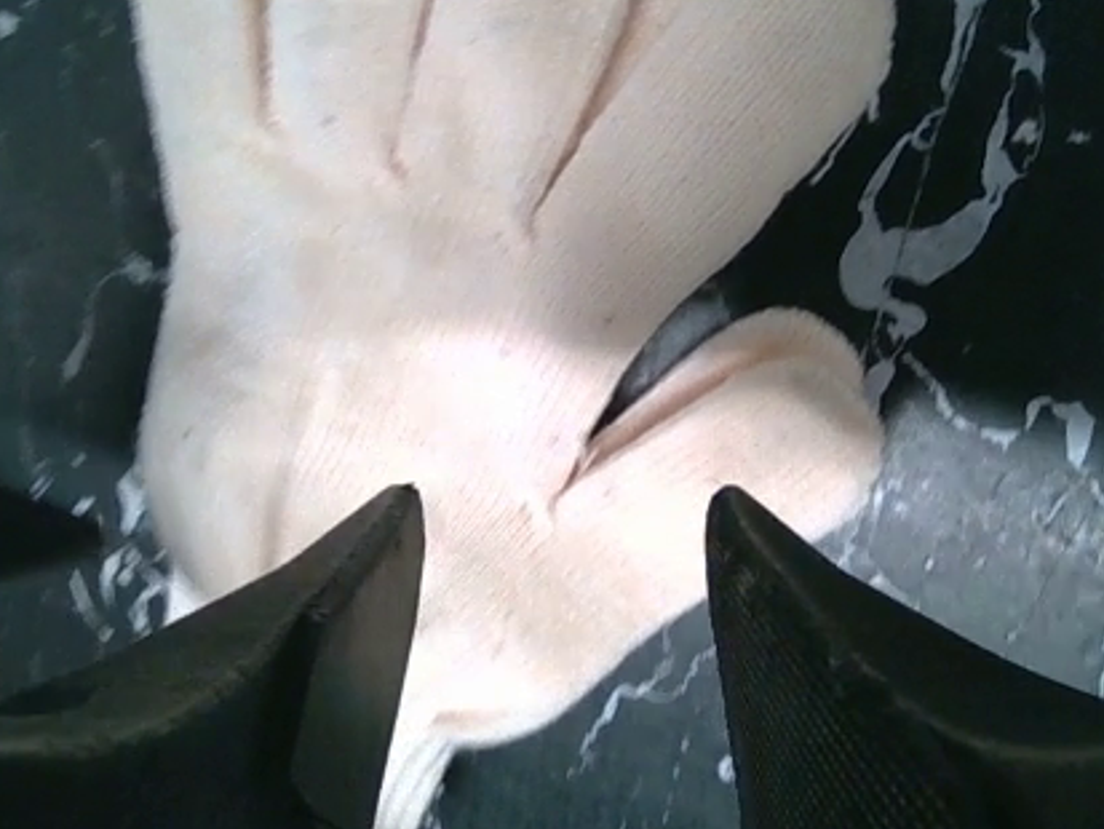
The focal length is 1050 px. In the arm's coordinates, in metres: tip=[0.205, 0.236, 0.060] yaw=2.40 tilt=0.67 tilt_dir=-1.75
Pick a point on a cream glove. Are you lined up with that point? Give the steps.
Cream glove: at (469, 121)
Going straight down, the gripper lands at: (643, 434)
Gap right in the picture ≈ -0.031 m
Gap up in the picture ≈ 0.050 m
Picture right, in the arm's axes = (cos(yaw), sin(yaw)) = (cos(2.40), sin(2.40)) = (-0.737, 0.675)
Picture up, in the arm's axes = (-sin(yaw), cos(yaw)) = (-0.675, -0.737)
Move = gap right × picture right + gap up × picture up = -0.031 × (-0.737, 0.675) + 0.050 × (-0.675, -0.737) = (-0.011, -0.058) m
Goal = tip + move = (0.205, 0.236) + (-0.011, -0.058) = (0.194, 0.178) m
Distance to move = √((-0.011)² + (-0.058)²) = 0.059 m
Lined up (within 0.02 m)? 0.059 ≥ 0.02, so no
